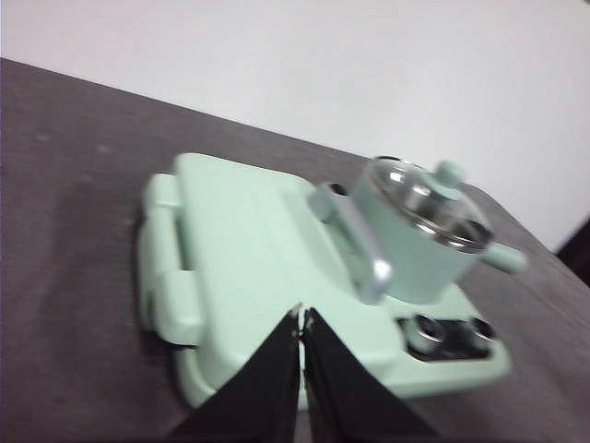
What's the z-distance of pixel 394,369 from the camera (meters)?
0.349 m from the camera.

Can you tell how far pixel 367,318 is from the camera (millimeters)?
Its depth is about 335 mm.

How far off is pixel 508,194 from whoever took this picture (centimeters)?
About 121.8 cm from the camera.

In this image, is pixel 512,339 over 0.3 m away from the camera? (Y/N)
Y

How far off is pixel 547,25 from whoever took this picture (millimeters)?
Approximately 861 mm.

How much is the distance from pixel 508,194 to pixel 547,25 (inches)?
Around 19.3 in, point to point.

